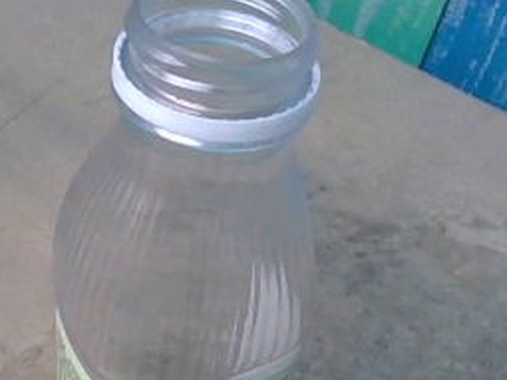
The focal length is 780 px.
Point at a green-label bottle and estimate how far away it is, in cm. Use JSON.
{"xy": [185, 285], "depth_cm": 16.6}
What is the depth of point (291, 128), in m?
0.15
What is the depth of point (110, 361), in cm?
18.2
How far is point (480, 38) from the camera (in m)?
0.48
